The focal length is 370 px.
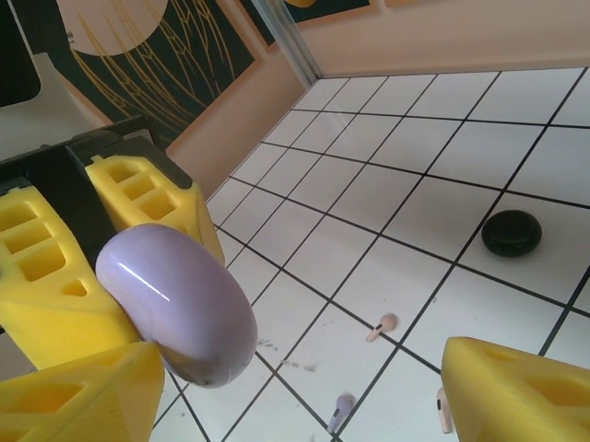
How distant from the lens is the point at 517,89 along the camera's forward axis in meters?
0.47

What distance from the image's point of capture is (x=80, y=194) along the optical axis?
0.14 metres

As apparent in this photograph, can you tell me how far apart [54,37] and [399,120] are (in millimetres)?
506

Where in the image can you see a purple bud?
(341,411)

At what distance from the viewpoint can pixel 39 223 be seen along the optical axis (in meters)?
0.11

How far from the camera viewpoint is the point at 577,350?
0.27 metres

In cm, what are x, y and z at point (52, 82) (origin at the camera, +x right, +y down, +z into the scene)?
(-9.4, -5.5, 13.9)

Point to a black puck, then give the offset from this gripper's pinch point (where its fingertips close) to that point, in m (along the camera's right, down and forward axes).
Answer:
[512,233], offset (0.199, -0.026, 0.241)

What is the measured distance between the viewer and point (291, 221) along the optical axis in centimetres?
54.9

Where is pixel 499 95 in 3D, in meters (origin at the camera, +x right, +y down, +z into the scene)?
(0.270, -0.171, 0.477)

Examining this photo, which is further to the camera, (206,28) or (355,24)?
(206,28)

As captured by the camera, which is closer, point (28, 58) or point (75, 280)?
point (75, 280)

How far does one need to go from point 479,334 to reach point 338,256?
0.610 ft

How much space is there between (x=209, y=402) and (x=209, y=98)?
1.903 ft

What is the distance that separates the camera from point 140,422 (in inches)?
3.19

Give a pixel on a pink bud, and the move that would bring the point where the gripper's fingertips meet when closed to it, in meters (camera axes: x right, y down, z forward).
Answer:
(380, 326), offset (0.082, 0.066, 0.266)

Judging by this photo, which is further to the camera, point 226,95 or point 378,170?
point 226,95

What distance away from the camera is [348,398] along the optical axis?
33.9 cm

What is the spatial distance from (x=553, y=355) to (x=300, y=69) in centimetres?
75.5

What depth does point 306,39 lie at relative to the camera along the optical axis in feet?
2.60
